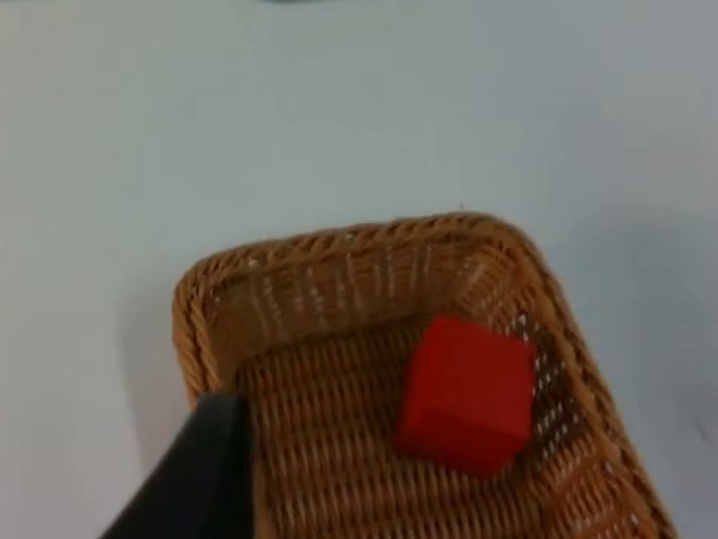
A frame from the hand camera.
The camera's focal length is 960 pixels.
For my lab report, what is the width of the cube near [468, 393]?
The real width of the cube near [468, 393] is roughly 62 millimeters.
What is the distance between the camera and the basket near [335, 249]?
From the lens, the basket near [335, 249] is about 474 millimeters away.
